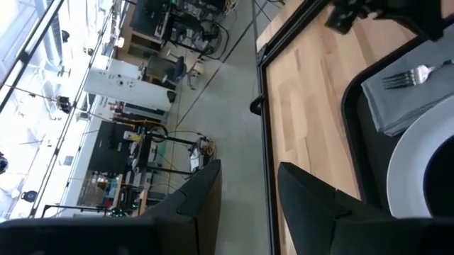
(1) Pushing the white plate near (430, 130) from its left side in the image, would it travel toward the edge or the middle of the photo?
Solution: the edge
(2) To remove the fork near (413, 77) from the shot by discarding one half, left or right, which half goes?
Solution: right
